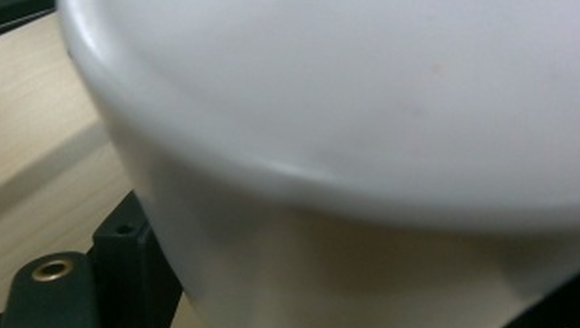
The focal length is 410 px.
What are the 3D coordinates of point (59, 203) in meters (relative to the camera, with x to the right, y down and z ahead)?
(-0.153, 0.026, 0.267)

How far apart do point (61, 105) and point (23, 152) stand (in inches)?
2.00

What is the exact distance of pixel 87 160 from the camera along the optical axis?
0.952 feet

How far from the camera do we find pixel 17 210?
0.26 metres

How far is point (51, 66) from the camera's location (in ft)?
1.16

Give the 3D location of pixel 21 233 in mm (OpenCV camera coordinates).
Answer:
(-169, 44, 252)

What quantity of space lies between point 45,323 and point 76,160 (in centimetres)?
26.3

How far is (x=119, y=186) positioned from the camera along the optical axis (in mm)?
277

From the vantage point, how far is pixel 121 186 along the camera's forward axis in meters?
0.28

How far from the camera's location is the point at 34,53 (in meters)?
0.36

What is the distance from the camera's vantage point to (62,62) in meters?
0.36

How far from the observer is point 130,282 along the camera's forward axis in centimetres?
7.4

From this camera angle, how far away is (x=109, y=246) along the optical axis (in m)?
0.07

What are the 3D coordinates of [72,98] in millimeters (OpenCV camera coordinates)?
(-179, -54, 328)
